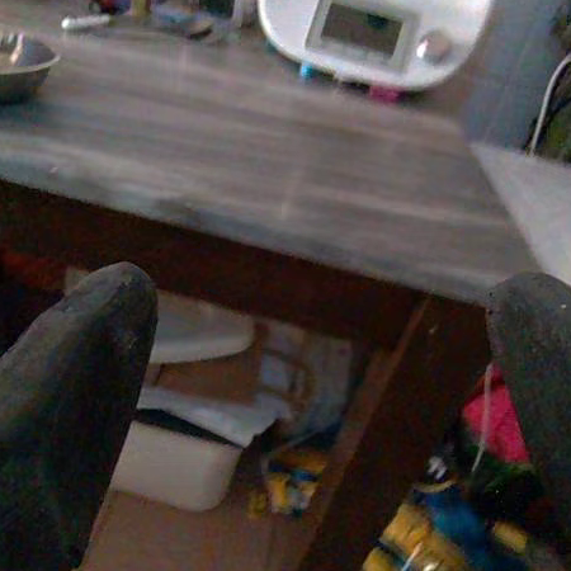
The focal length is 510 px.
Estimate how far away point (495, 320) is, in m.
0.098
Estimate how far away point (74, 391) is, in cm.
6.5
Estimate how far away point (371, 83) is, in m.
0.601
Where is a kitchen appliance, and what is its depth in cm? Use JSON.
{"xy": [399, 27], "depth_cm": 59.1}
